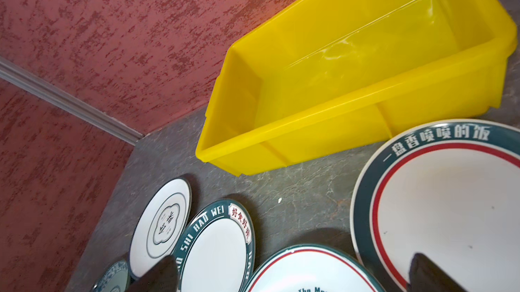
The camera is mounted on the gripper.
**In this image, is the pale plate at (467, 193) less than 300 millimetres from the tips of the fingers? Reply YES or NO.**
YES

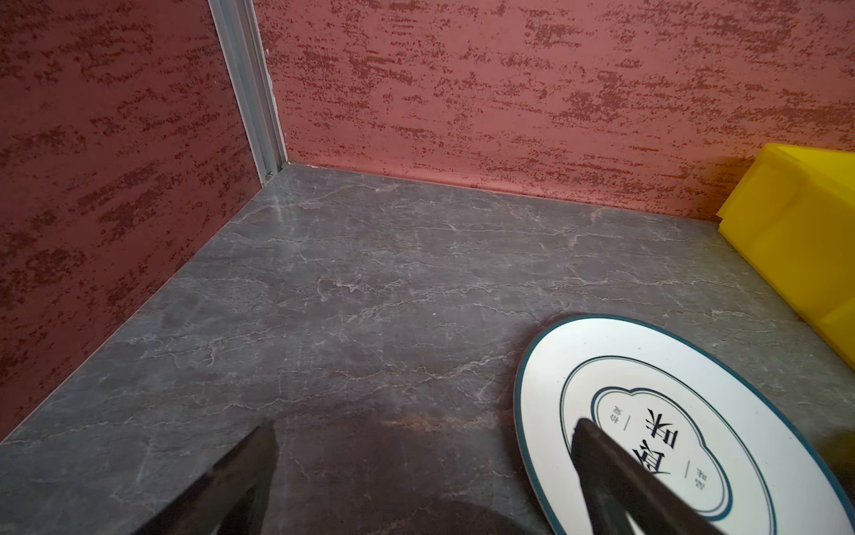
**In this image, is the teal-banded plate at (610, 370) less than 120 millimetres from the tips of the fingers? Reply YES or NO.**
NO

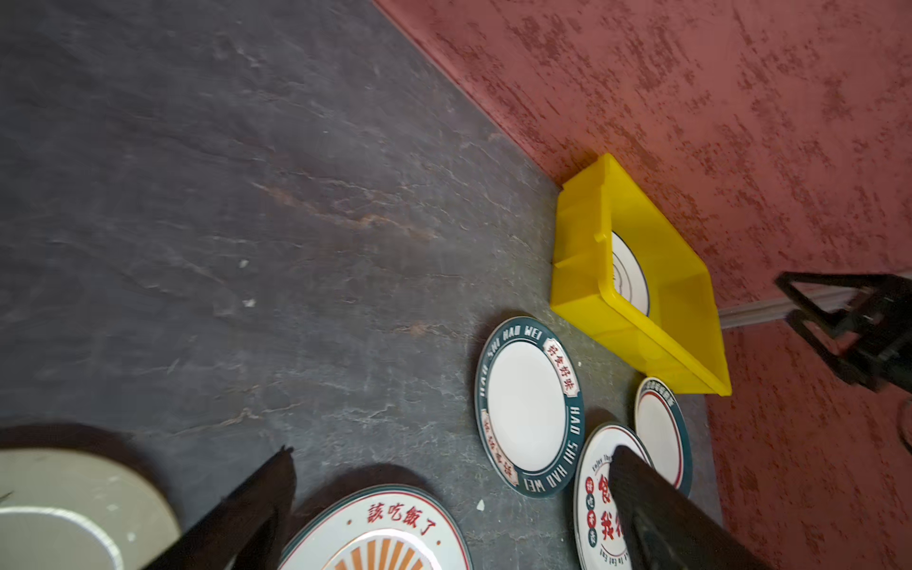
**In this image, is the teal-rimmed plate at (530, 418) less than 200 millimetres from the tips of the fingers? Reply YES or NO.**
NO

